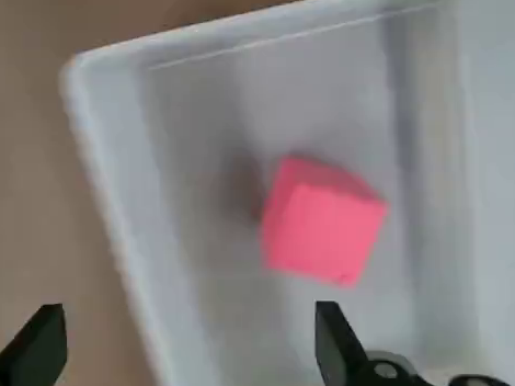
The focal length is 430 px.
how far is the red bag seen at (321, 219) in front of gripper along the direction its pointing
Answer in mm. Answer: 105 mm
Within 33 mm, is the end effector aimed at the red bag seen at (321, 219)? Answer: no
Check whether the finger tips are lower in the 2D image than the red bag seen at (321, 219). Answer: yes
